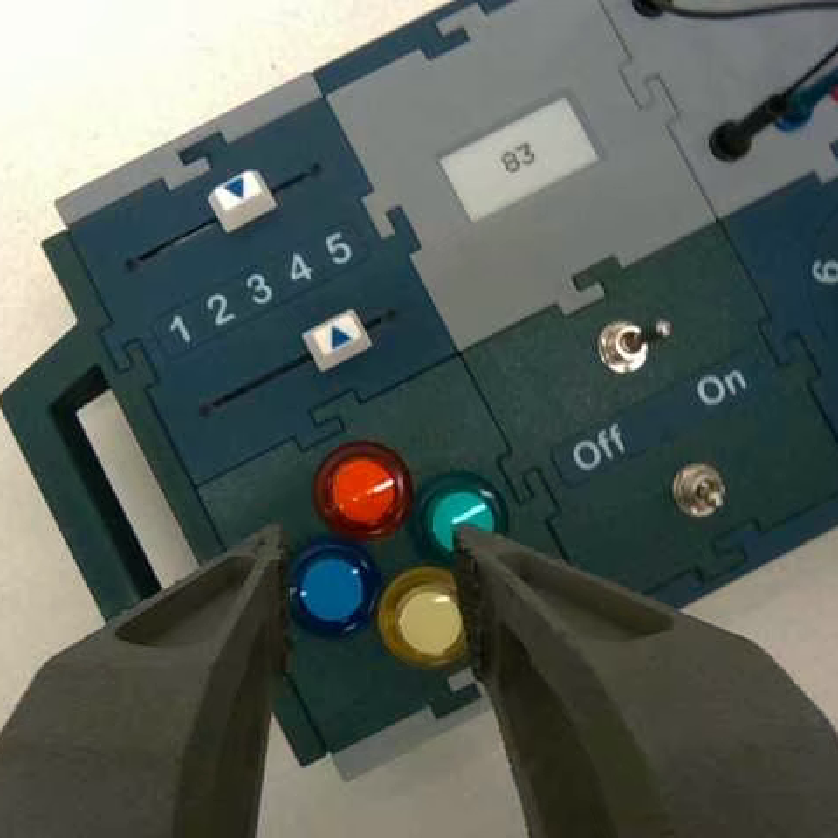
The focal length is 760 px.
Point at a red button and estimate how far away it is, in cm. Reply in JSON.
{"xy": [364, 484], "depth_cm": 24.5}
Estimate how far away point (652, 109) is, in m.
0.257
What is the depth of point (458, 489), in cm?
24.6
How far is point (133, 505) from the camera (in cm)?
33.1
